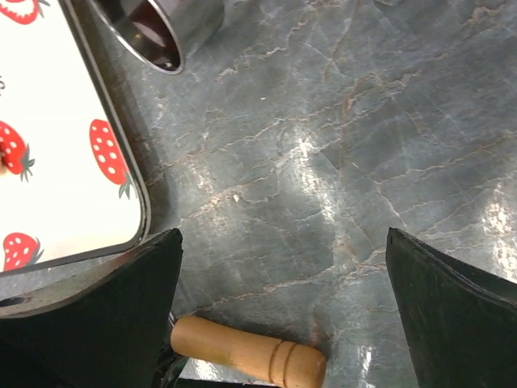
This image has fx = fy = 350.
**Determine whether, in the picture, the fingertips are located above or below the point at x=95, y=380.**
above

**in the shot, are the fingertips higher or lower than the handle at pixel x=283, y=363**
higher

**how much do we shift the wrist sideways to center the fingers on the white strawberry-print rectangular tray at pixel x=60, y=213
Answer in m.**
left: 0.203 m

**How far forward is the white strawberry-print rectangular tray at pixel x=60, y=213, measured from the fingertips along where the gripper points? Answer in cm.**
roughly 10.4 cm

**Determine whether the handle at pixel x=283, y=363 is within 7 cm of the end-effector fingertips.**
no

